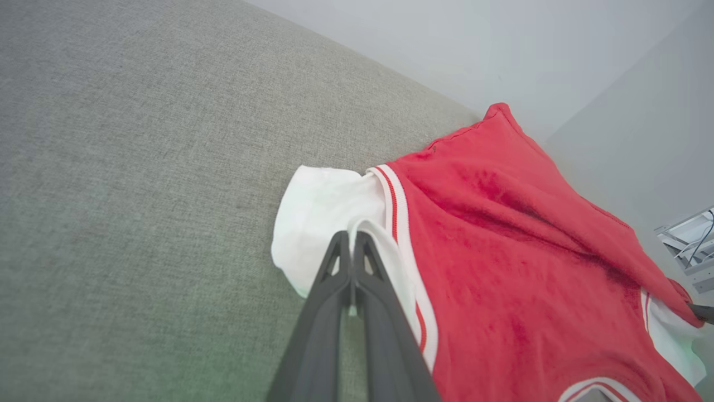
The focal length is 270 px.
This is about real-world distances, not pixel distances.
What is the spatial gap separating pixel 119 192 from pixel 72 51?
0.378ft

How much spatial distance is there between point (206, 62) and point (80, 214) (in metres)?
0.131

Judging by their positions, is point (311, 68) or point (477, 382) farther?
point (311, 68)

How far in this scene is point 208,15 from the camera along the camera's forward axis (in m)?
0.233

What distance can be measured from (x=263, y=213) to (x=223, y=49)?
0.481ft

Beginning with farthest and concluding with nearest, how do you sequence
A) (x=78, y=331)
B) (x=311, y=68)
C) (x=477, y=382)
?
(x=311, y=68) > (x=477, y=382) > (x=78, y=331)

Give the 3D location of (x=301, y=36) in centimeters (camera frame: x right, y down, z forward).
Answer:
(-5.3, -15.2, 26.5)

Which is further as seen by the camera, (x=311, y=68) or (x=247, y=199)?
(x=311, y=68)

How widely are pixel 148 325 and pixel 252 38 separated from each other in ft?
0.738

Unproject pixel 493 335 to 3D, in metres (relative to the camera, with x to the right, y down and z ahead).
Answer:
(0.081, 0.084, 0.159)

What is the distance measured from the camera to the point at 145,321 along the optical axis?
0.107 m

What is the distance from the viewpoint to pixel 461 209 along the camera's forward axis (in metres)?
0.204

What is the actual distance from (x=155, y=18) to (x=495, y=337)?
0.329 meters

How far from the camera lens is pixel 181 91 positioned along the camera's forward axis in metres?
0.170

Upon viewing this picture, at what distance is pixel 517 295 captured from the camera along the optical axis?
0.183m

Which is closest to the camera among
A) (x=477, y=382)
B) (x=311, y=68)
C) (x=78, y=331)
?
(x=78, y=331)

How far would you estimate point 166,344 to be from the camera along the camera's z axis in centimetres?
10.6

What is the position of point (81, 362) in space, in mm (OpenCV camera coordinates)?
(-101, 63, 94)

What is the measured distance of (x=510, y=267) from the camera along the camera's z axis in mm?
193

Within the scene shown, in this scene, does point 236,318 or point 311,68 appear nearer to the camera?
point 236,318

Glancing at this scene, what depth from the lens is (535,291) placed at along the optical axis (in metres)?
0.189

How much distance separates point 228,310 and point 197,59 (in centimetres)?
17.4

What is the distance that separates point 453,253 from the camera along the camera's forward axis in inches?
7.19
